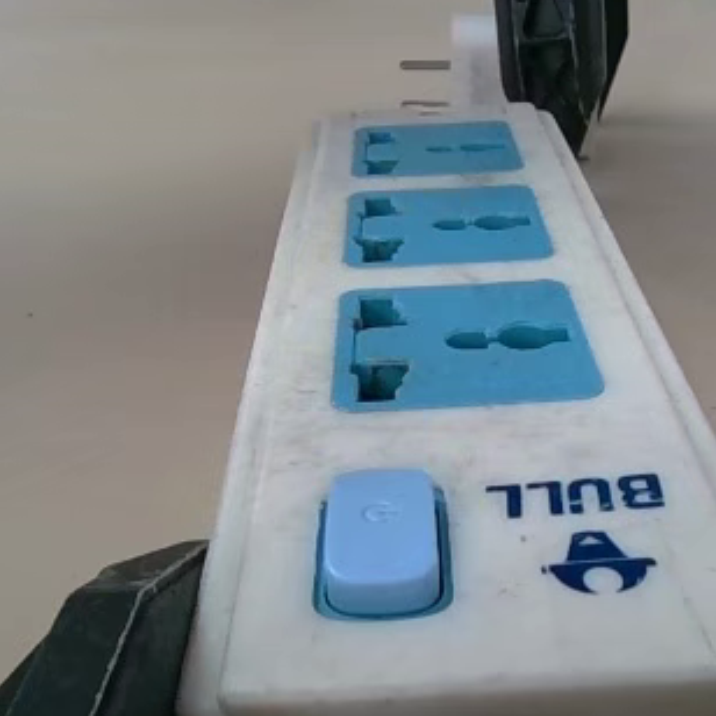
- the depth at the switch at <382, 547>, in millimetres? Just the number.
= 83
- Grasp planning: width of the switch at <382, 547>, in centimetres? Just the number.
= 1.0
